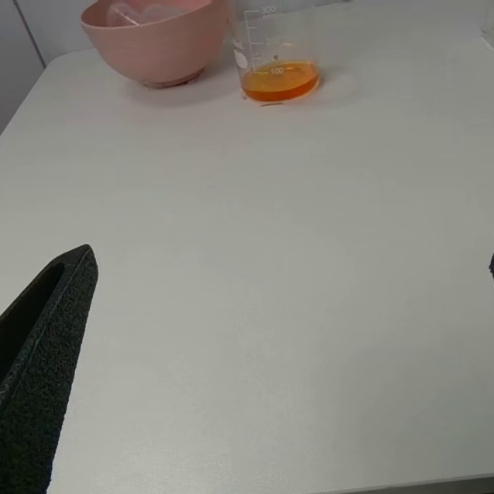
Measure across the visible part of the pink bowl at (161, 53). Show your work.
Actual span ≈ 12.3 cm
Edge pixels: (93, 43), (221, 43)
Apparent span = 221 − 93 = 128 px
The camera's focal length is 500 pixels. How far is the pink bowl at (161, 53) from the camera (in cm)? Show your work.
Depth = focal length × actual span / apparent span = 500 × 12.3 / 128 = 48.0 cm
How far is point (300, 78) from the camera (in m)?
0.446
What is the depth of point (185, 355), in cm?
27.0
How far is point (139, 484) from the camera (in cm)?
22.4
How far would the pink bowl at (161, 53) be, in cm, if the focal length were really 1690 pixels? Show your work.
Depth = focal length × actual span / apparent span = 1690 × 12.3 / 128 = 162.4 cm
